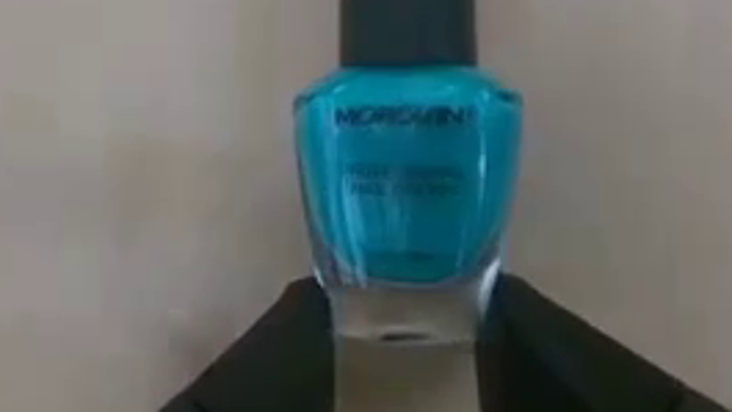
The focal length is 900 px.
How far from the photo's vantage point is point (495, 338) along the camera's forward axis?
0.096 m

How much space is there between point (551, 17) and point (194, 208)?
53 millimetres

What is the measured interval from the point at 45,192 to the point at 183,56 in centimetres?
2.5

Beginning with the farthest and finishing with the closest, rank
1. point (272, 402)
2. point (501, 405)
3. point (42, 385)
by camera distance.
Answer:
point (42, 385) → point (501, 405) → point (272, 402)

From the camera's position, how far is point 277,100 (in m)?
0.117

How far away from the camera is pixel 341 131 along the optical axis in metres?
0.104

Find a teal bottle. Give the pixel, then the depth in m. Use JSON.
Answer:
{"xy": [404, 172], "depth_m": 0.103}

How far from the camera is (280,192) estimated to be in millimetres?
117

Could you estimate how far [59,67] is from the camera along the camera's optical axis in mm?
116

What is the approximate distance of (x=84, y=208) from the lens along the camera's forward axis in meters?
0.116

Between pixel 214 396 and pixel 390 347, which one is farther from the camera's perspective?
pixel 390 347

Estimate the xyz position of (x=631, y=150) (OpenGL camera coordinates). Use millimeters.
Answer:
(34, 7, -118)

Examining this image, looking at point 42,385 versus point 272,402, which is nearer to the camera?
point 272,402

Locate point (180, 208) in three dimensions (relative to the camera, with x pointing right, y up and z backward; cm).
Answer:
(-2.4, 0.0, -11.6)

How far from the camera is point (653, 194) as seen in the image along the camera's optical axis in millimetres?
118

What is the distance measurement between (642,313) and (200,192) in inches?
2.34

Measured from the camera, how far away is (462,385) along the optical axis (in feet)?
0.385
